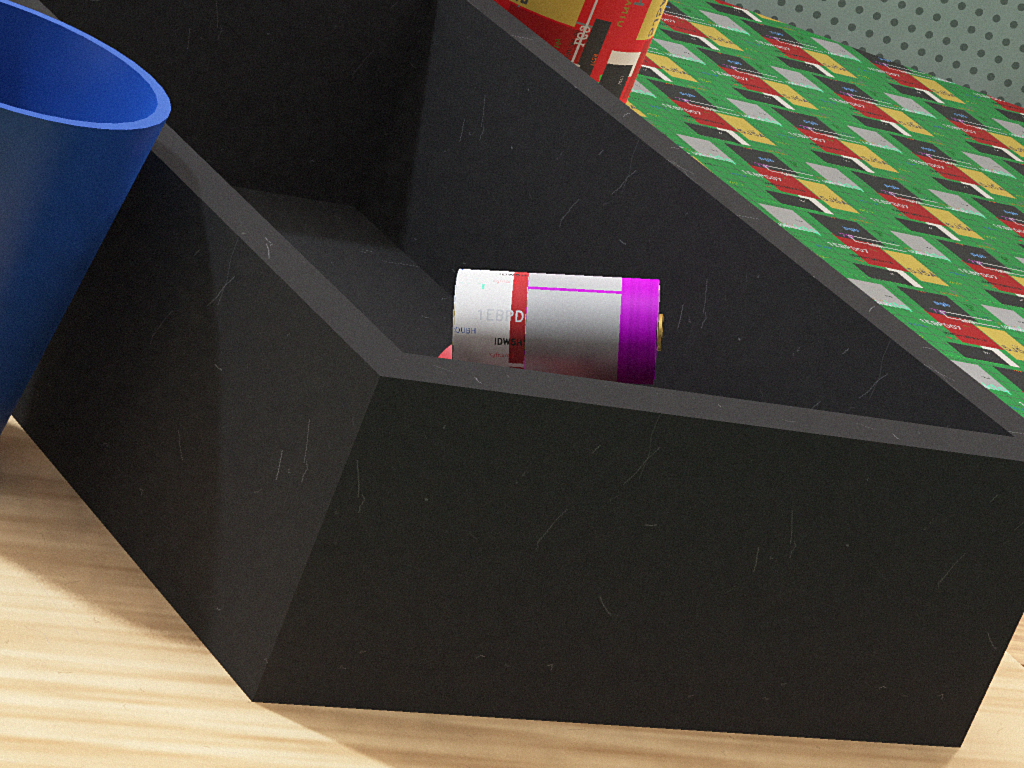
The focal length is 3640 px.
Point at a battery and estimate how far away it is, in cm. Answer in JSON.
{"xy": [559, 324], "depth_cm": 88.6}
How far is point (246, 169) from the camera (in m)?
1.033
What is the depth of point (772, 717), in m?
0.818
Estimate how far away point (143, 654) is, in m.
0.738
